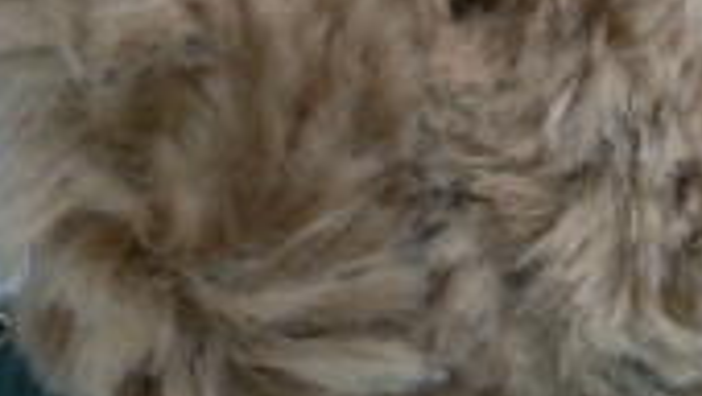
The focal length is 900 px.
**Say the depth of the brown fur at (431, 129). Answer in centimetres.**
Roughly 6.4 cm.

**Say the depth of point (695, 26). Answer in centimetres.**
Roughly 6.4 cm.

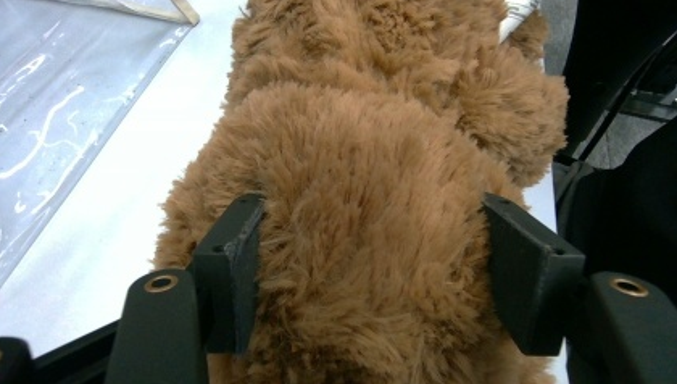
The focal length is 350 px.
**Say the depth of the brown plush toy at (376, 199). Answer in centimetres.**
Roughly 9.1 cm.

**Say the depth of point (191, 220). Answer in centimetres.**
Roughly 10.1 cm.

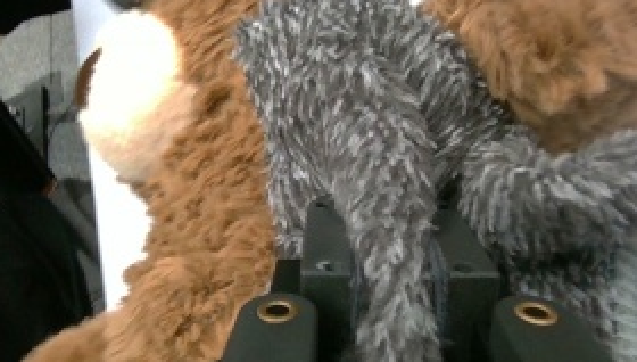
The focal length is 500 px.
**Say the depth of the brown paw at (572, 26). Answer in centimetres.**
Roughly 9.6 cm.

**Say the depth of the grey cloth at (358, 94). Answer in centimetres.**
Roughly 9.8 cm.

